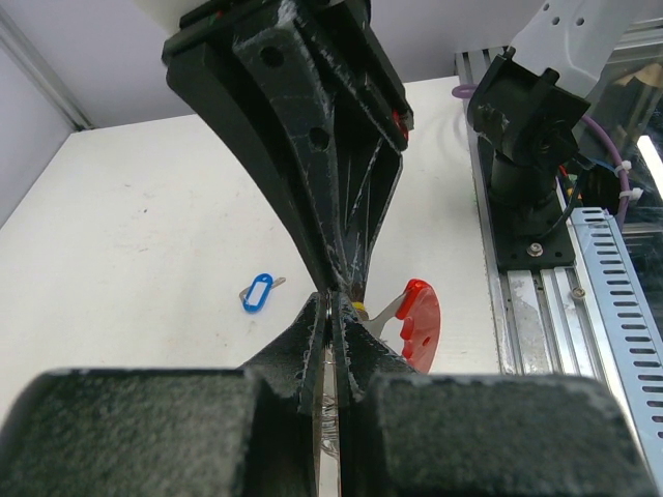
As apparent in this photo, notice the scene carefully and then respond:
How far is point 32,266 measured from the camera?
0.554 meters

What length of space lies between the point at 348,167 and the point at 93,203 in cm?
57.3

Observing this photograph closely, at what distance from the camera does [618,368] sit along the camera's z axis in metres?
0.322

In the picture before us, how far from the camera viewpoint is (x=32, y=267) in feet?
1.813

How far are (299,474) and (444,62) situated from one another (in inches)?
27.60

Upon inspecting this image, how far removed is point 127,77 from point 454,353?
718 millimetres

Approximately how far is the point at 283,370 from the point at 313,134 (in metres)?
0.098

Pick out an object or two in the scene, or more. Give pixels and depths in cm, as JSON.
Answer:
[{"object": "curved red strip", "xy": [420, 323], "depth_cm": 20.3}]

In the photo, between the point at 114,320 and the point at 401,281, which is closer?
the point at 401,281

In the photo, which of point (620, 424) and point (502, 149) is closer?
point (620, 424)

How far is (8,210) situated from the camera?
0.652m

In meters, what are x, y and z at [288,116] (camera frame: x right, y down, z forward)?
(-0.016, -0.049, 0.146)

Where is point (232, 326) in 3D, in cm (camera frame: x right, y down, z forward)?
(-10.4, 7.8, 42.5)

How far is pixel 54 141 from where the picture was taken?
75.0cm

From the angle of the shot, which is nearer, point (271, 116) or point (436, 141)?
point (271, 116)

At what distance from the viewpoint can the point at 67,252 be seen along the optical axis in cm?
55.5

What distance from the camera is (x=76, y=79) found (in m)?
0.734

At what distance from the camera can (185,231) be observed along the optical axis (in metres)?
0.526
